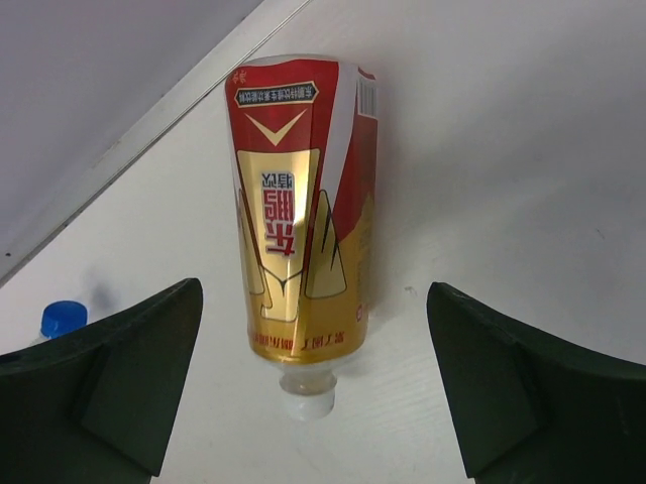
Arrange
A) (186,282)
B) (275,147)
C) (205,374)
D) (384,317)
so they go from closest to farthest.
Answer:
(186,282), (275,147), (384,317), (205,374)

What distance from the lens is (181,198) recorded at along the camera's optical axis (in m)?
0.281

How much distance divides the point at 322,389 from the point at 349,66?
0.162 meters

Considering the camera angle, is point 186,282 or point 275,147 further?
point 275,147

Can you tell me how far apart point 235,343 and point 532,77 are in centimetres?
24.1

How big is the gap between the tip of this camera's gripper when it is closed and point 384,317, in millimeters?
99

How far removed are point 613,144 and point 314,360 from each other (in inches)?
6.61

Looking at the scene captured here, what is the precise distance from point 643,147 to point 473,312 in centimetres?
13.2

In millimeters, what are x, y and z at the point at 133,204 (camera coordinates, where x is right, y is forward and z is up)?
(-143, 301, 28)

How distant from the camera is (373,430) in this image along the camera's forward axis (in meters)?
0.252

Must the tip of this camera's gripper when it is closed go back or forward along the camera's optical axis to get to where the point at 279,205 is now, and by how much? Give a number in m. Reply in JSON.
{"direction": "forward", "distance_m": 0.025}

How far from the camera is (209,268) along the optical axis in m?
0.282

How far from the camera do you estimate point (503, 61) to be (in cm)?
18.7

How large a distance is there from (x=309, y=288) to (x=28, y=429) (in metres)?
0.125

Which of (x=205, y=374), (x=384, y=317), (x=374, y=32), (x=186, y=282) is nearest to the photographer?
(x=186, y=282)

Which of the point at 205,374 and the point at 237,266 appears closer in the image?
the point at 237,266

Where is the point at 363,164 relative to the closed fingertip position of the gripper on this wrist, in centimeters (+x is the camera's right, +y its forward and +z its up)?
(2.3, 3.8, 5.4)

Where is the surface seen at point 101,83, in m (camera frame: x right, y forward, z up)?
(-0.132, 0.236, 0.095)

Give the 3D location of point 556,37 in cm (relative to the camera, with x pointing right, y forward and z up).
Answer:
(10.6, 17.7, 9.2)

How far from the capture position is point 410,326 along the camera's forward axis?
0.229 metres

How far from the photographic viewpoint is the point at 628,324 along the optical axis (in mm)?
186

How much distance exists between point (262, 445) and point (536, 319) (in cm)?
20.9

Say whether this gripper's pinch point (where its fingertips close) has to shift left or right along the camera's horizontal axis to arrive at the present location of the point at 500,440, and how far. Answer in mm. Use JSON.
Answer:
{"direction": "right", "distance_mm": 44}

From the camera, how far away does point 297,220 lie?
17.3 centimetres

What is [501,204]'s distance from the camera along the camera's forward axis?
199 mm

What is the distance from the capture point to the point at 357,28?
0.212 metres

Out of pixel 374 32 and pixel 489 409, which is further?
pixel 374 32
